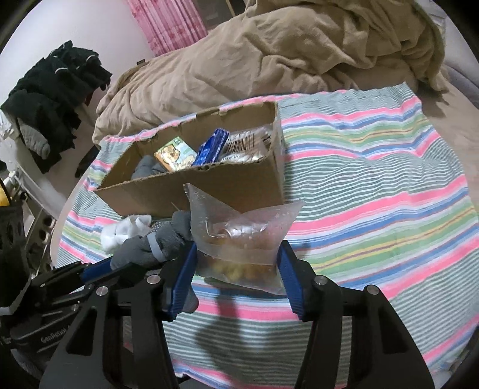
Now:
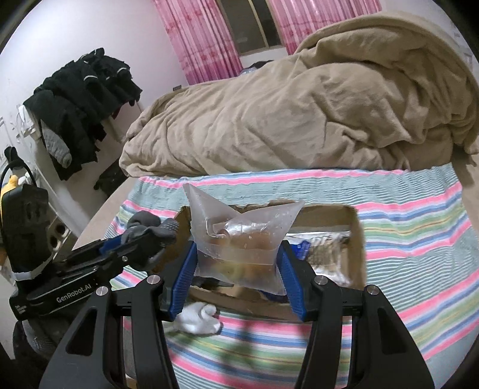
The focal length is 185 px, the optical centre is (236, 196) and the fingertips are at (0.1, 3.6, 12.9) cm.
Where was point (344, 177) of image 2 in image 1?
[284, 99]
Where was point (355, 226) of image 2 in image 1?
[277, 116]
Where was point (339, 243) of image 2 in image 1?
[262, 139]
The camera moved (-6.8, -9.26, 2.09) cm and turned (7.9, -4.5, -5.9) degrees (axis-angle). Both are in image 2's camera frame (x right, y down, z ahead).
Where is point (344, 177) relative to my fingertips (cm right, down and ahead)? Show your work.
In image 1: (284, 99)
Lens distortion: too large to triangulate
Depth by eye ≈ 29.4 cm
Right of the camera ≈ 19.7 cm
Down from the camera ≈ -3.5 cm
From the fingertips = (right, down, depth) - fingertips = (19.7, -3.5, 29.4) - (0.1, 3.6, 12.9) = (19.6, -7.1, 16.5) cm
Would the fingertips close on that exact spot? no
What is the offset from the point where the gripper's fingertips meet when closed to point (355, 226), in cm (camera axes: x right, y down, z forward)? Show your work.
In image 1: (277, 116)
Lens distortion: too large to triangulate
Depth by eye ≈ 18.1 cm
Right of the camera ≈ 13.8 cm
Down from the camera ≈ 3.4 cm
From the fingertips = (right, down, depth) - fingertips = (13.8, 3.4, 18.1) - (0.1, 3.6, 12.9) = (13.7, -0.2, 5.2) cm
Would the fingertips close on that exact spot? no
